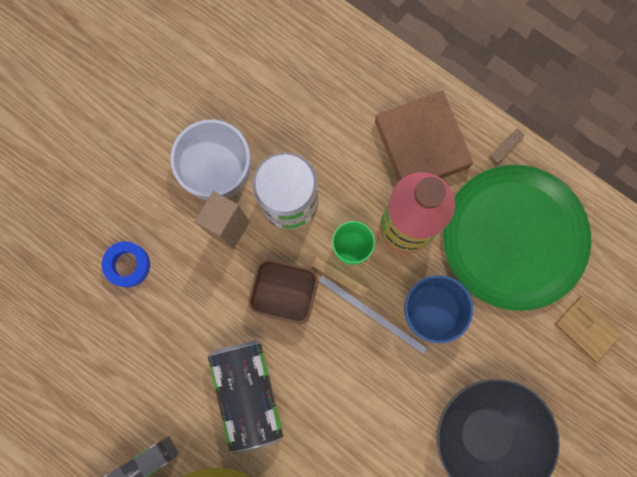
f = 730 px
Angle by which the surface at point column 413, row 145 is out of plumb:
90 degrees
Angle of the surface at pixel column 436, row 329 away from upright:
89 degrees
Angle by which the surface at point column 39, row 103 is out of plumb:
90 degrees
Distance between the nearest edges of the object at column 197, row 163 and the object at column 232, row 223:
1.1 cm
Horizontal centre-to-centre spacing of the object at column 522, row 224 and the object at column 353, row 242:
20.6 cm
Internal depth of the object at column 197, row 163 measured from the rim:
3.3 cm
